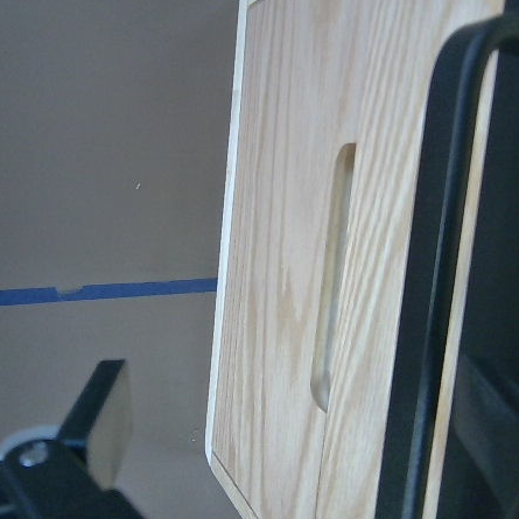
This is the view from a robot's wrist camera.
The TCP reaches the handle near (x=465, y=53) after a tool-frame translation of 4.0 cm right, 8.8 cm up and 0.8 cm back.
